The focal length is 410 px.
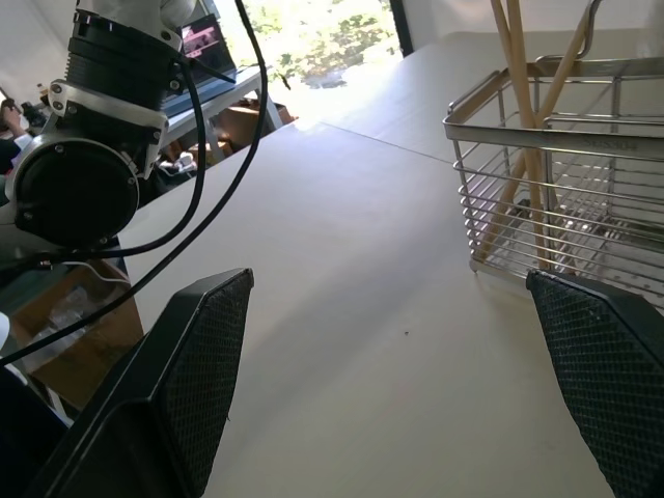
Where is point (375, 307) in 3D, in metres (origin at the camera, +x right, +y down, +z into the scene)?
(0.041, 0.051, 0.349)

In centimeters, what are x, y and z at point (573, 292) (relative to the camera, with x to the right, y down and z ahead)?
(5.0, 0.9, 8.2)

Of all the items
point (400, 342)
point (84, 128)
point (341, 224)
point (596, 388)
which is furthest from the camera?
point (341, 224)

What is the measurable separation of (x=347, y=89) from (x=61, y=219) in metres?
0.69

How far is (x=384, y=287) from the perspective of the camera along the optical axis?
0.36 meters

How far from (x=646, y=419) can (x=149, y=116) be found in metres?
0.27

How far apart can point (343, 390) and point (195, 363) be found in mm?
247

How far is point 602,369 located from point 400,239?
338 millimetres

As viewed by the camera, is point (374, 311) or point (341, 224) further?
point (341, 224)

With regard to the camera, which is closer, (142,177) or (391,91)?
(142,177)

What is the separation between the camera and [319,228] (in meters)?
0.47

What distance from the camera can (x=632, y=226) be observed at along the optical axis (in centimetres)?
30.7

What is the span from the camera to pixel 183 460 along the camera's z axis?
0.199 ft

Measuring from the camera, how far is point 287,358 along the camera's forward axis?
0.34 m

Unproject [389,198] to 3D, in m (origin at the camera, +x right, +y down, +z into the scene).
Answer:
(0.072, -0.057, 0.470)

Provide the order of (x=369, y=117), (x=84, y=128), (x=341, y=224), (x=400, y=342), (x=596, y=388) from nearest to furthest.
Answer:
(x=596, y=388), (x=84, y=128), (x=400, y=342), (x=341, y=224), (x=369, y=117)

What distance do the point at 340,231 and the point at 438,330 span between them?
17.9 cm

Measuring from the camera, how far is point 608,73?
24.0cm

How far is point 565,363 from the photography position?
8.3 cm

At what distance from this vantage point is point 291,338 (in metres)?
0.35

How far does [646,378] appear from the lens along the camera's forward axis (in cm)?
6.2

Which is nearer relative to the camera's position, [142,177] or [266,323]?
[142,177]

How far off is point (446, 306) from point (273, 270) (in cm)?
19.3
